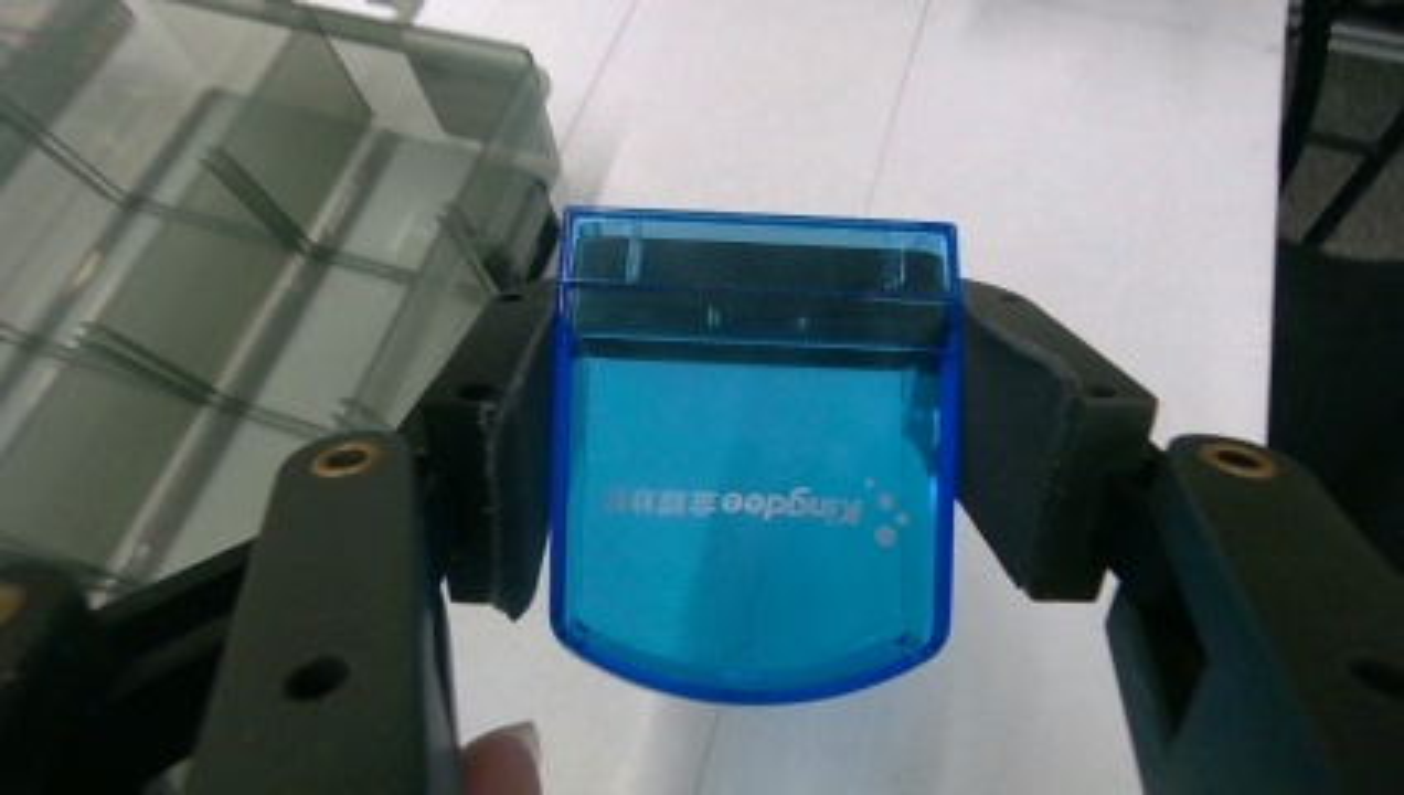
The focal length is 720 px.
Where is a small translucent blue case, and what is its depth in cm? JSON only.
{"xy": [756, 329], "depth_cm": 9.7}
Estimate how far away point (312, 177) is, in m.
0.200
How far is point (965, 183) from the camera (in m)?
0.208
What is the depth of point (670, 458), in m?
0.094
